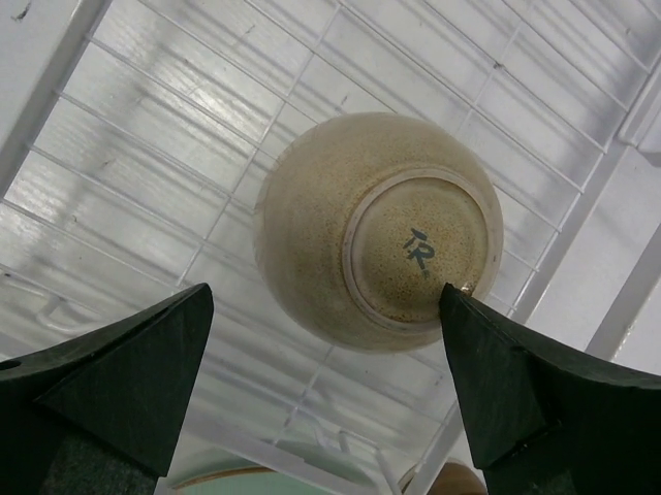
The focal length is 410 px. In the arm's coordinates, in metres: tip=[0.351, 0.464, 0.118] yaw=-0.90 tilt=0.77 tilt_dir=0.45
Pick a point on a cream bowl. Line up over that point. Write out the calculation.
Cream bowl: pixel (372, 227)
Where the gripper would land: (324, 295)
Gap right in the picture ~ 0.015 m
Gap up in the picture ~ 0.025 m
Picture right, in the arm's axes = (cos(yaw), sin(yaw)) = (cos(-0.90), sin(-0.90)) = (0.622, -0.783)
Picture up, in the arm's axes = (-sin(yaw), cos(yaw)) = (0.783, 0.622)
Move = gap right * picture right + gap up * picture up = 0.015 * (0.622, -0.783) + 0.025 * (0.783, 0.622) = (0.029, 0.004) m
Target = tip + move = (0.351, 0.464) + (0.029, 0.004) = (0.380, 0.468) m
Length of the move = sqrt(0.029**2 + 0.004**2) = 0.029 m
Already lined up (within 0.02 m)? 0.029 >= 0.02, so no
